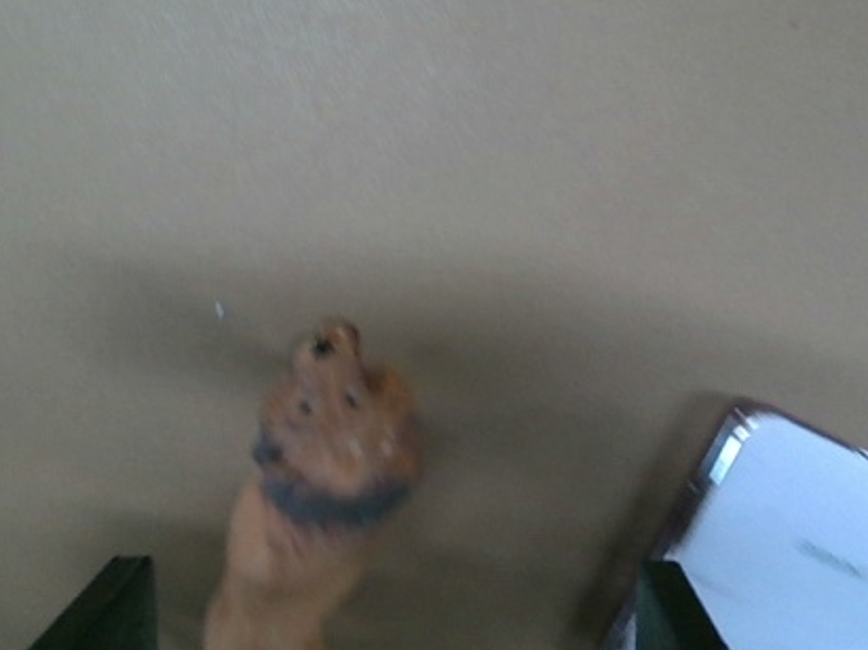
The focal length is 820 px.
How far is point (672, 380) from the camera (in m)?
0.23
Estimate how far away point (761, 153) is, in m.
0.22
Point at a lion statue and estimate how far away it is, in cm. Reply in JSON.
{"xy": [303, 545], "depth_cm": 18.0}
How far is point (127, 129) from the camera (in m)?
0.21
